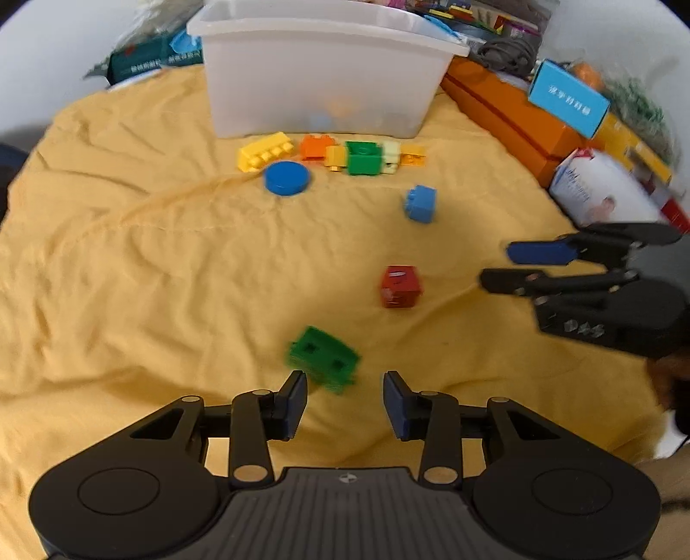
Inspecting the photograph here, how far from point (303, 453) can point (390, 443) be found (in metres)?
0.05

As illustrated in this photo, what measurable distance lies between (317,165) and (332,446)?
0.23 metres

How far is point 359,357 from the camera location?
0.17 meters

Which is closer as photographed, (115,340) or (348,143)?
(115,340)

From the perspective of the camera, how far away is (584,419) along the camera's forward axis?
17.9 cm

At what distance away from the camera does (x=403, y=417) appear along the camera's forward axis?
101 mm

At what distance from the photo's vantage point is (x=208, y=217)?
0.22m

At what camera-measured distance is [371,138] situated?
0.32 meters

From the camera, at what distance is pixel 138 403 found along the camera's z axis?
14.3 cm

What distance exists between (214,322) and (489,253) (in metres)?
0.22

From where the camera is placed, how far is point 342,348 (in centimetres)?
17.5

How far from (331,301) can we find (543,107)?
35.6 centimetres

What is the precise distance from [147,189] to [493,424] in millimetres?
302

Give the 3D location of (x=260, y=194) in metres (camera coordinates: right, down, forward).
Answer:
(-0.068, -0.092, 0.244)

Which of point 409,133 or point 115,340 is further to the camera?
point 409,133

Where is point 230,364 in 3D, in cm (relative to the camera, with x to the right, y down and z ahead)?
(-6.4, 3.2, 17.2)

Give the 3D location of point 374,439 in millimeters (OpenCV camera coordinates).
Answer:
(16, 69, 159)

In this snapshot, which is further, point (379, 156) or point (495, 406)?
point (379, 156)

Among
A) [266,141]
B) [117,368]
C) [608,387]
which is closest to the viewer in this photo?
[117,368]

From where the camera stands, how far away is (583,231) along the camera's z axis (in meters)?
0.18

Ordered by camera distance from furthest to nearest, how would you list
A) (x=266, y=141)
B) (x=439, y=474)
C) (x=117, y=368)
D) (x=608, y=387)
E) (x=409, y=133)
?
(x=409, y=133) > (x=266, y=141) > (x=608, y=387) > (x=117, y=368) > (x=439, y=474)

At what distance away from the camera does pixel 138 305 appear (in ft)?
0.58

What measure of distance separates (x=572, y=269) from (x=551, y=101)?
21.3 cm
